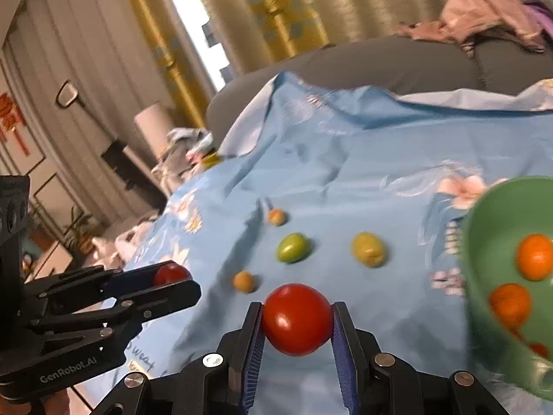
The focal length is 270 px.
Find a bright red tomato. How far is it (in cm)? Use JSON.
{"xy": [298, 318], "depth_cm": 10.3}
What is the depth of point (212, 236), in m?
0.441
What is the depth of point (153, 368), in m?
0.278
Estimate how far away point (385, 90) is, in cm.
48.9
